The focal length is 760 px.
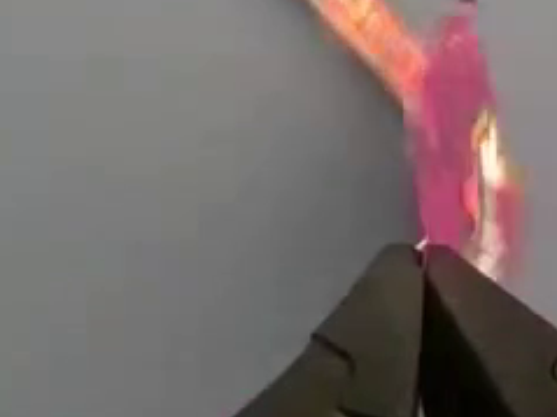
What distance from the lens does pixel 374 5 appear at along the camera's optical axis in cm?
18.1

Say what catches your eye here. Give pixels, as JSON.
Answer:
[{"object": "magenta packet", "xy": [453, 150]}]

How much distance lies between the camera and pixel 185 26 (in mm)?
183

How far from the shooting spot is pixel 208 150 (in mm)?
181

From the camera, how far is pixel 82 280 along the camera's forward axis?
0.576ft

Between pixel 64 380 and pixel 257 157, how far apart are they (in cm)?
6.5

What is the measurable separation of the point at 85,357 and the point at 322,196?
0.07 meters

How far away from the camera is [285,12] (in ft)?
0.61

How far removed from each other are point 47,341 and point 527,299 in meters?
0.12

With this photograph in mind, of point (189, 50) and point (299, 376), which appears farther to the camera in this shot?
point (189, 50)

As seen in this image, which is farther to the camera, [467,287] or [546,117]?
[546,117]

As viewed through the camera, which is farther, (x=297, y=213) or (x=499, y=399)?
(x=297, y=213)

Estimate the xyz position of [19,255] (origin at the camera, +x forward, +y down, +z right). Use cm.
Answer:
(17.4, 1.0, -5.7)

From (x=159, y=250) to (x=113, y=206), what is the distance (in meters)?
0.01

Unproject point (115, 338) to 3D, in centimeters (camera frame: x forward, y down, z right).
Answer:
(17.6, 2.9, -3.6)

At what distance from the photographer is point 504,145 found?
0.19 meters

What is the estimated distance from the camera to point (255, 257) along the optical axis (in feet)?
0.59

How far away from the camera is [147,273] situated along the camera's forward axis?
178 mm
